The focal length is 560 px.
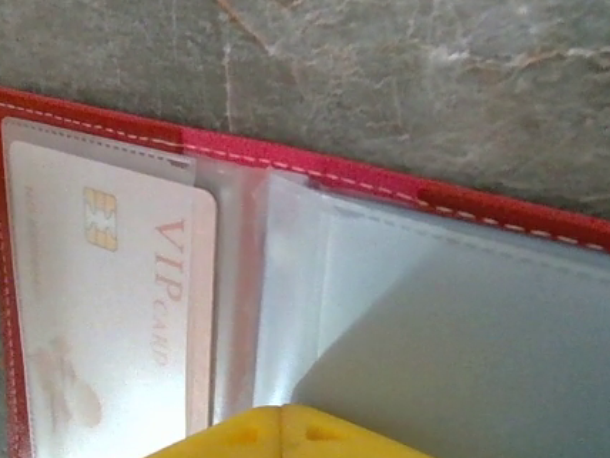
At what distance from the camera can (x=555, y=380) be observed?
7.7cm

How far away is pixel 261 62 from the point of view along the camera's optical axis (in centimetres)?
8.7

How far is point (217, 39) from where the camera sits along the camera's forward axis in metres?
0.090

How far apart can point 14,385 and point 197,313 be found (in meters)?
0.079

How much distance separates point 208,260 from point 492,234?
51 millimetres

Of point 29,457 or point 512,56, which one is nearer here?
point 512,56

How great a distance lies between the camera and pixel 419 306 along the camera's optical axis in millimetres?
84

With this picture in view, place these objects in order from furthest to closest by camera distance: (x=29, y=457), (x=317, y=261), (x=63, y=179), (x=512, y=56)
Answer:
(x=29, y=457) > (x=63, y=179) > (x=317, y=261) > (x=512, y=56)

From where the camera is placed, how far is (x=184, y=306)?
0.108 meters

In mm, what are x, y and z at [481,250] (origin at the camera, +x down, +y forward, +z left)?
(3, 77, -24)

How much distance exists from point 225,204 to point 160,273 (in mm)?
23

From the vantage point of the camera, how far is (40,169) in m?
0.118

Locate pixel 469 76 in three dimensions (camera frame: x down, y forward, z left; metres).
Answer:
(-0.020, 0.073, -0.021)

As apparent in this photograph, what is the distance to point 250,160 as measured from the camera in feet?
0.302

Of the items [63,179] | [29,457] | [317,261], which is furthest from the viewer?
[29,457]

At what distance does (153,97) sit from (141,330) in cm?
4.9

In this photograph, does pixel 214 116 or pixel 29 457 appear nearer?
pixel 214 116

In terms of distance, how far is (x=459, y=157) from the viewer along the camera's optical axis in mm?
76

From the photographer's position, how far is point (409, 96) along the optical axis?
7.7cm

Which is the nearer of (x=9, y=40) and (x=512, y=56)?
(x=512, y=56)

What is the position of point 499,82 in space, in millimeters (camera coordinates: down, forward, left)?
(-19, 71, -25)
